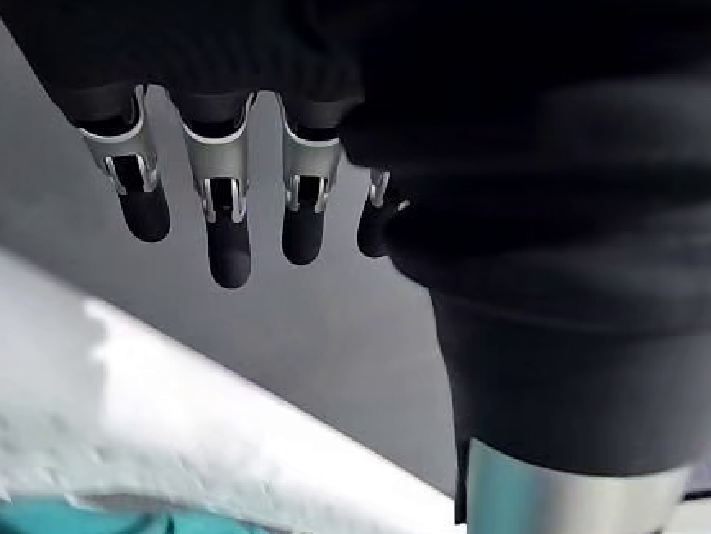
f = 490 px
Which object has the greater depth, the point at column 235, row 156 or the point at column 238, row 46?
the point at column 235, row 156
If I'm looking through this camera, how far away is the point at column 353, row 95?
7.3 centimeters
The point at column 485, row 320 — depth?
6.5 centimeters
